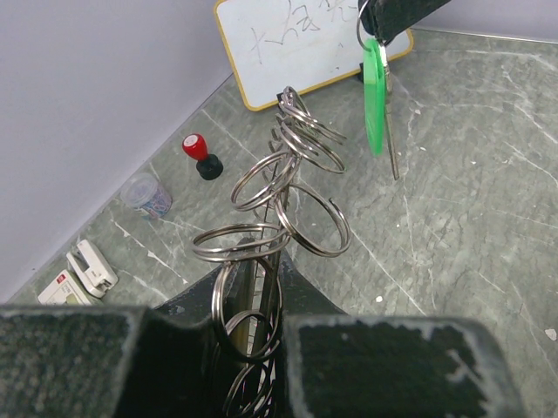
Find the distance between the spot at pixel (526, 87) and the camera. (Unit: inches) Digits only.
19
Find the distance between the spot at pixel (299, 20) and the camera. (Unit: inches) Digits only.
23
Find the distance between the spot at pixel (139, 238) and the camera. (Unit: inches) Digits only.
21
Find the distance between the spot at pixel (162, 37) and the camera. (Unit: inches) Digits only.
24
